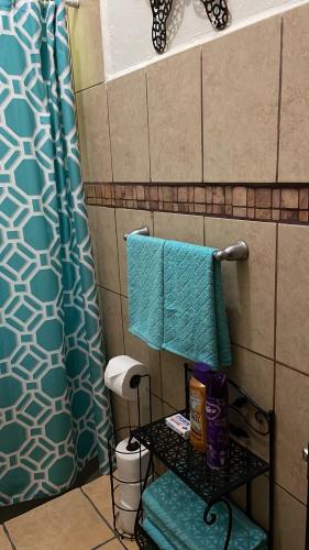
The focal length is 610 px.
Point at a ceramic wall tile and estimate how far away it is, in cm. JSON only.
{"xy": [242, 105], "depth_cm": 137.5}
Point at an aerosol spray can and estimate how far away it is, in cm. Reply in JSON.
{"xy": [217, 421], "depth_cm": 147.8}
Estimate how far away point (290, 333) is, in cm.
137.5
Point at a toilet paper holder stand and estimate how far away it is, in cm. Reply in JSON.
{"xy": [130, 449], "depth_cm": 192.0}
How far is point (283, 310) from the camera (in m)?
1.381
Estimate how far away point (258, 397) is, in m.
1.491
